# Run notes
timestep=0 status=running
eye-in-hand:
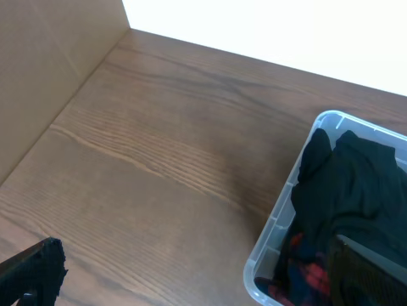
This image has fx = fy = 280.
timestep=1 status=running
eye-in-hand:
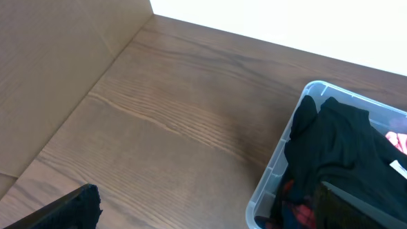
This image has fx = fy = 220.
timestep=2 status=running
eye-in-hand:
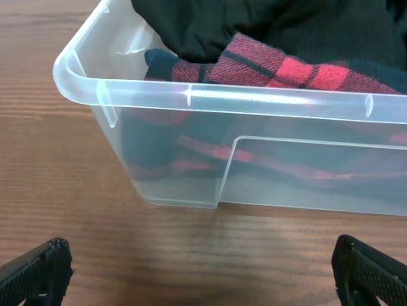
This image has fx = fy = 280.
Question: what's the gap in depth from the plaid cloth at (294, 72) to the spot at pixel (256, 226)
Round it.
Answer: Approximately 10 cm

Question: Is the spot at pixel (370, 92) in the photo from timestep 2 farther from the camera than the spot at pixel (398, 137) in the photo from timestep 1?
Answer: No

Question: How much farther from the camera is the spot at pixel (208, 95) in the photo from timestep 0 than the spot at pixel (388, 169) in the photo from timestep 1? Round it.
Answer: 31 cm

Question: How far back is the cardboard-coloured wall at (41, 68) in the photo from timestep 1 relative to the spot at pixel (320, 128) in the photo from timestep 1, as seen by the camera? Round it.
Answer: Approximately 12 cm

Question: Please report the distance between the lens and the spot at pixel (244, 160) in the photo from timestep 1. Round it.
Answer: Approximately 47 cm

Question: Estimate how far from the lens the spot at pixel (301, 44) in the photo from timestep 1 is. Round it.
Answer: Approximately 60 cm

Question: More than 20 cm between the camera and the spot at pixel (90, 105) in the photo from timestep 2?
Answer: No

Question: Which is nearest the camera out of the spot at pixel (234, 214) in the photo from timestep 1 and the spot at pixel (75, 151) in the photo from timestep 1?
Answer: The spot at pixel (234, 214) in the photo from timestep 1

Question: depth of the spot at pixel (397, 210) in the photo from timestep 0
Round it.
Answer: Approximately 31 cm

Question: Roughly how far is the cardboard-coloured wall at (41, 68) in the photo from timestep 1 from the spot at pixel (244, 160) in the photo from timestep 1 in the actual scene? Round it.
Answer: Approximately 47 cm

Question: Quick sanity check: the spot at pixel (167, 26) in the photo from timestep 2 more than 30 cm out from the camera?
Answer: No

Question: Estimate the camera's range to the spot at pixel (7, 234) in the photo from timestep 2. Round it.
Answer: Approximately 22 cm

